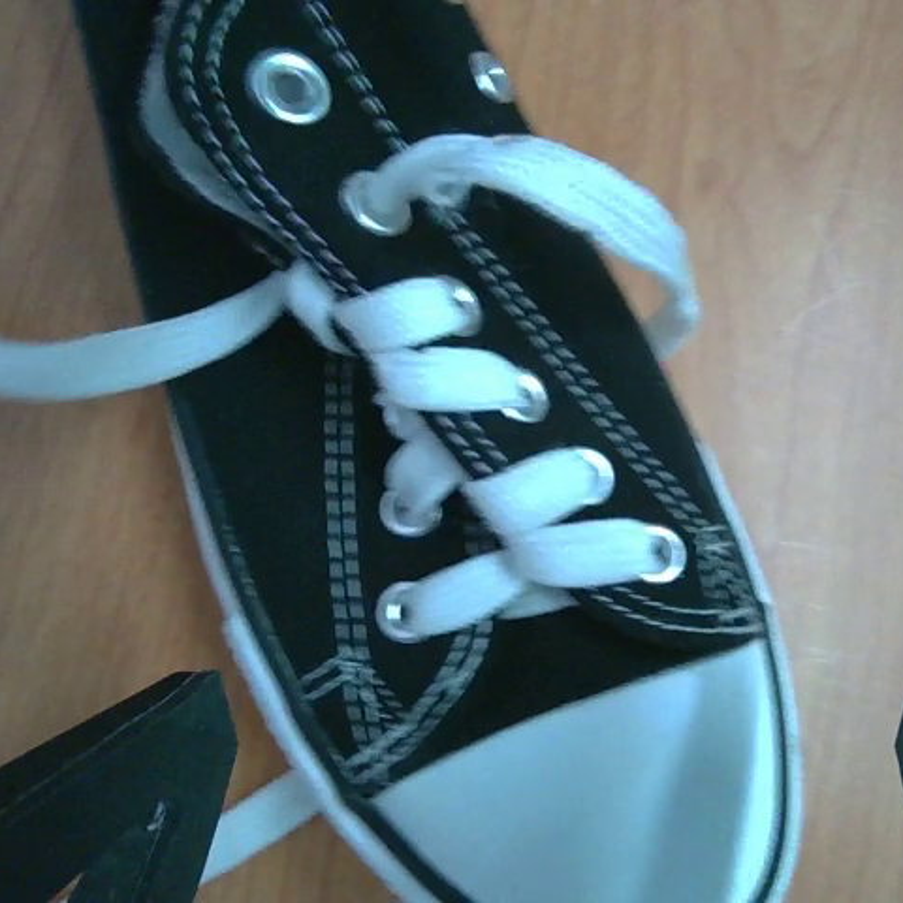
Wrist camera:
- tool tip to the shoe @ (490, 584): 2.5 cm
